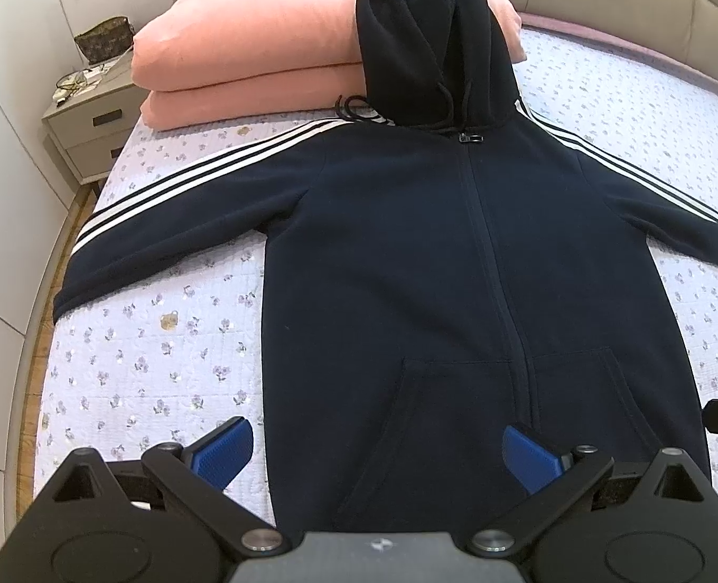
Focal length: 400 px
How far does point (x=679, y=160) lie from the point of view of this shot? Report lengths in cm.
Close to 54.9 centimetres.
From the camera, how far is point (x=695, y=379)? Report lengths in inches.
12.3 inches from the camera.
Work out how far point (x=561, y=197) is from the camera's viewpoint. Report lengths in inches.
17.9 inches.
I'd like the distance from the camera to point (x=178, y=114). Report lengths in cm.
Depth: 49.1 centimetres.
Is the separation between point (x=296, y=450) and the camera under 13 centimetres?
Nope
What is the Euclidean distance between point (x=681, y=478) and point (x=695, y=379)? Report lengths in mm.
Somewhere around 394 millimetres.
